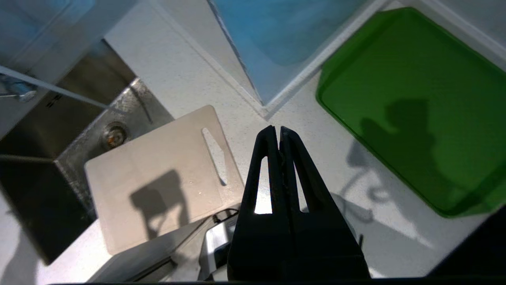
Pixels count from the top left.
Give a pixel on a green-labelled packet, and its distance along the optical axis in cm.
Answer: The camera can't see the green-labelled packet from here.
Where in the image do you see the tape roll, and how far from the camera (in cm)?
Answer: The camera can't see the tape roll from here.
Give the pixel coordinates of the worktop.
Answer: (173, 71)
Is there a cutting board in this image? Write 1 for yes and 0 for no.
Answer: 1
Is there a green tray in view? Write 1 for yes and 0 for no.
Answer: 1
